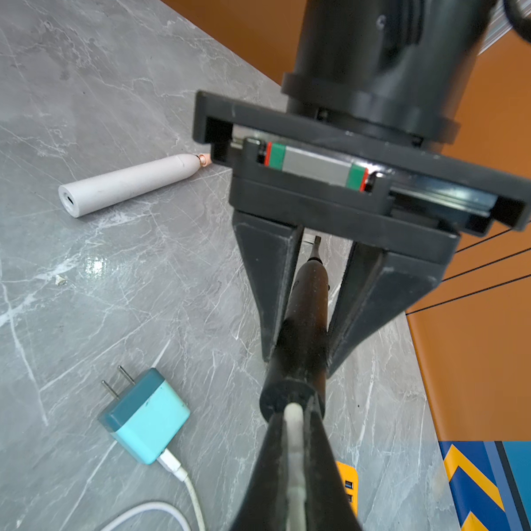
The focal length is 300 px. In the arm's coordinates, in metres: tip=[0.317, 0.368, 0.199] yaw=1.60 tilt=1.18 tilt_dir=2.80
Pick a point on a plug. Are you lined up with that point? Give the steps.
Plug: pixel (292, 434)
Going straight down, the gripper lands at: (139, 445)
Error right in the image ≈ -0.010 m, ignoring height (the point only appears right of the landing spot because of the viewpoint)
Error up in the image ≈ -0.002 m
Image right, in the arm's axes = (cos(yaw), sin(yaw)) = (cos(1.60), sin(1.60)) = (-0.029, 1.000)
Image up, in the arm's axes = (-sin(yaw), cos(yaw)) = (-1.000, -0.029)
Move = error right · image right + error up · image up = -0.010 · (-0.029, 1.000) + (-0.002) · (-1.000, -0.029) = (0.002, -0.010) m
New position = tip + move = (0.317, 0.368) + (0.002, -0.010) = (0.319, 0.358) m
Length of the move = √(0.002² + (-0.010)²) = 0.010 m
Lined up (within 0.02 m)? 0.010 < 0.02, so yes
